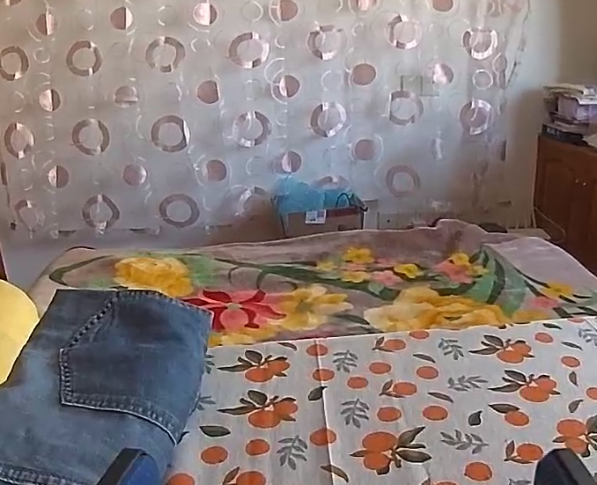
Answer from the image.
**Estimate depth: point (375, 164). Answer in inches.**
83.4 in

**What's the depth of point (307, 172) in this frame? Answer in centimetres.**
211.3 cm

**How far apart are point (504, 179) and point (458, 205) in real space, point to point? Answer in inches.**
9.3 in

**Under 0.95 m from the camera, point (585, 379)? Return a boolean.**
True

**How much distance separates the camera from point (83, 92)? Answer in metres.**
1.892 m

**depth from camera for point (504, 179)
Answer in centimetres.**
216.0 cm

